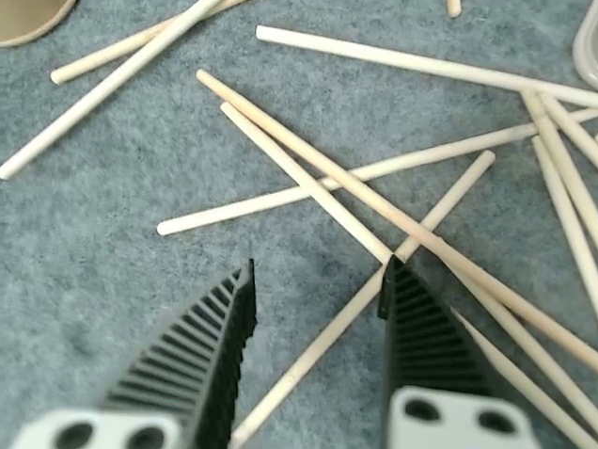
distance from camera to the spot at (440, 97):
17.0 cm
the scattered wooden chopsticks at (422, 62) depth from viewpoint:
17.1 cm
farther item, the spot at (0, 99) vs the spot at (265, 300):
the spot at (0, 99)
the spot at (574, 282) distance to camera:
15.1 cm
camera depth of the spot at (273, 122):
16.8 cm
